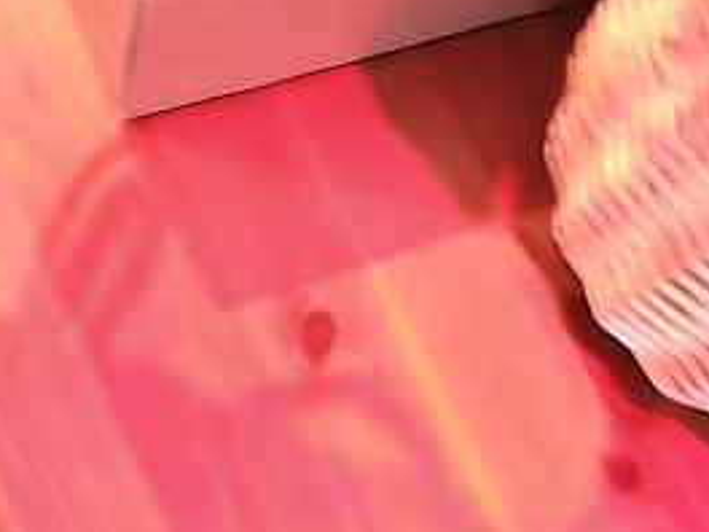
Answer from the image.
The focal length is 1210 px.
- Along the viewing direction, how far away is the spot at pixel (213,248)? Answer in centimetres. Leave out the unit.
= 35.6
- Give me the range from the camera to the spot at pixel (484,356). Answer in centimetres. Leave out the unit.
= 36.7
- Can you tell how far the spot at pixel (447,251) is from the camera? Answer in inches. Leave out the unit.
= 14.8
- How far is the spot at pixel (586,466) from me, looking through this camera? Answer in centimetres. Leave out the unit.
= 36.4
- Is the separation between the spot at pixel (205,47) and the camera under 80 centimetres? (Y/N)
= Y
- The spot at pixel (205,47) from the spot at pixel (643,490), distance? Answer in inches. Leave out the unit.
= 7.2
